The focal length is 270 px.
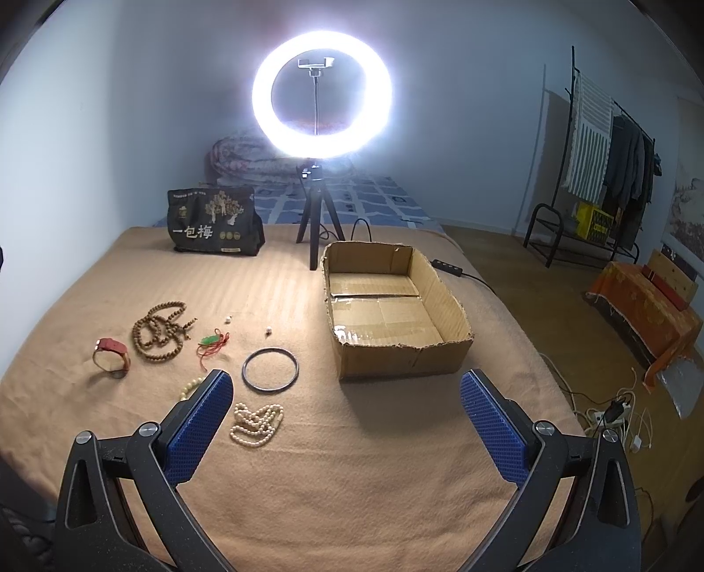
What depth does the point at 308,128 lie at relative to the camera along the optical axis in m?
0.444

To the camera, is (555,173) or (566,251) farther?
(566,251)

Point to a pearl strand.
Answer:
(258, 423)

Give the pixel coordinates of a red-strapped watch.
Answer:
[112,354]

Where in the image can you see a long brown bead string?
(161, 330)

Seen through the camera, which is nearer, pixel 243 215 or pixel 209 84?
pixel 243 215

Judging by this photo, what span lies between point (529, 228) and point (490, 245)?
40.3cm

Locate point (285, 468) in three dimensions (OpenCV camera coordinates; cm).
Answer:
(-5.8, 16.8, 21.4)

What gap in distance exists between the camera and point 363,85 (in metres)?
0.380

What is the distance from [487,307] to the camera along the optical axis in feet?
1.513

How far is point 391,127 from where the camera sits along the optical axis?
1.508m

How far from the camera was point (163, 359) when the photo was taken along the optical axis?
0.298 meters

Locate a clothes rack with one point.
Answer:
(612,176)

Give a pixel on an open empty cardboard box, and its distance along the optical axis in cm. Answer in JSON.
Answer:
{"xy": [396, 352], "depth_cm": 27.7}

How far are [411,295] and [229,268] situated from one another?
35.4cm

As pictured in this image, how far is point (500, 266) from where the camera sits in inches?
55.47

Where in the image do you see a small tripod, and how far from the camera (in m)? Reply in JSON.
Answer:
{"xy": [317, 229], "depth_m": 0.530}

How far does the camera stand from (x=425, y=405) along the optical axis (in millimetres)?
288

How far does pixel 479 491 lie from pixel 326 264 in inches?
15.26

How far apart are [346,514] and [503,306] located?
18.20 inches

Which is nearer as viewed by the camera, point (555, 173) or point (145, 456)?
point (145, 456)

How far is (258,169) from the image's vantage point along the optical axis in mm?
1155

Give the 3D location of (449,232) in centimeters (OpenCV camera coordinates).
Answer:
(72.0, -42.2, 177.4)
